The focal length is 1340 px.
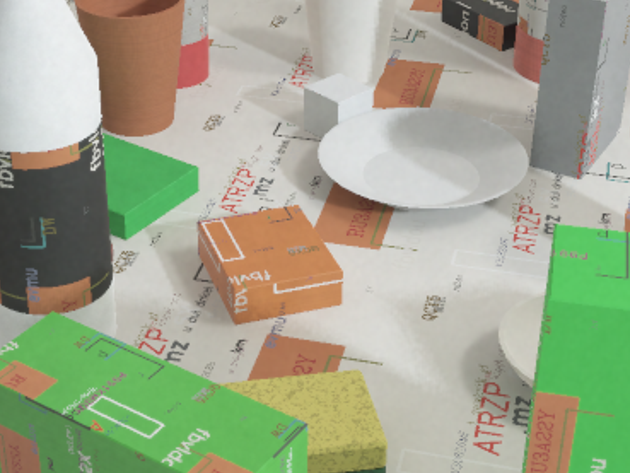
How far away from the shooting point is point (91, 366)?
2.156 feet

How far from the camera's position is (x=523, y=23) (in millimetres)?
1145

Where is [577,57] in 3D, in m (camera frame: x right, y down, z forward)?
(0.188, -0.128, 0.967)

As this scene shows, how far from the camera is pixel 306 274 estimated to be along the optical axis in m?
0.851

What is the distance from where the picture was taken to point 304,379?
2.509ft

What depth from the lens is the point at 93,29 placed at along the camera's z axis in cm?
100.8

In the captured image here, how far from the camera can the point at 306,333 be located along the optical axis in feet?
2.767

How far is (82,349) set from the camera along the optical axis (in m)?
0.669

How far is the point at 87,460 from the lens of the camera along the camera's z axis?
63.0 cm

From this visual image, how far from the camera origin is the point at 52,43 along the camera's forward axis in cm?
71.0
